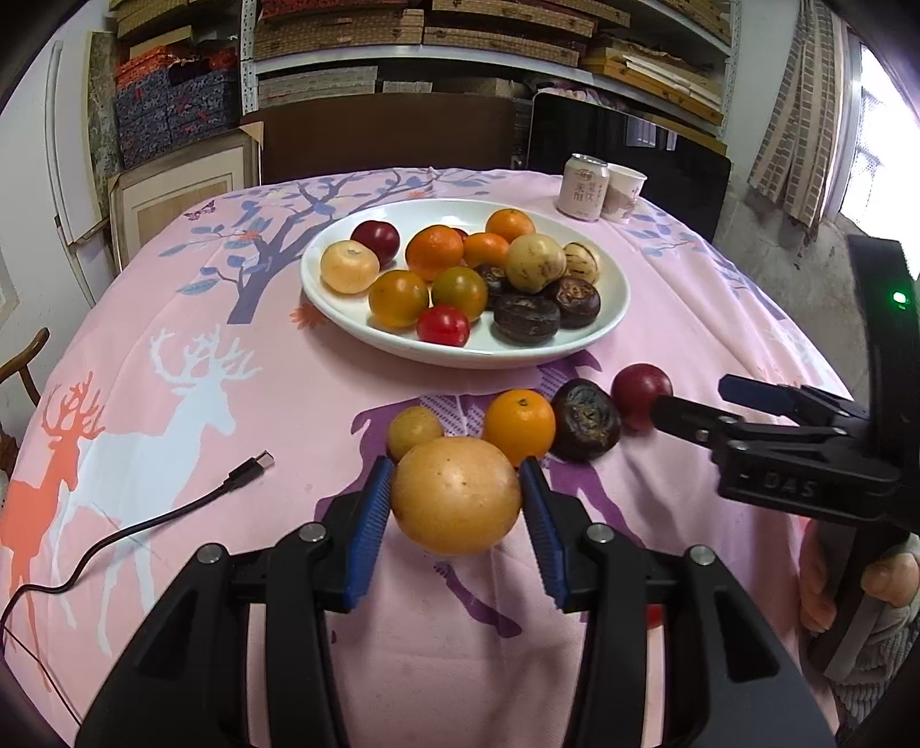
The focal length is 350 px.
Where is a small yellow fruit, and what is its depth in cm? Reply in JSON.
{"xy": [414, 432], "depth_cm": 15.9}
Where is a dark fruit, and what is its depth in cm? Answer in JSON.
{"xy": [587, 420], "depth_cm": 17.4}
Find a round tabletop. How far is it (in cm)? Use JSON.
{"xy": [173, 357], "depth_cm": 19.8}
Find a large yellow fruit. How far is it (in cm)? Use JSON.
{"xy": [457, 504], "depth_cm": 10.0}
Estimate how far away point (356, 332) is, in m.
0.183
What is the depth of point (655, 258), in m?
0.380
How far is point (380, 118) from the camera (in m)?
0.866
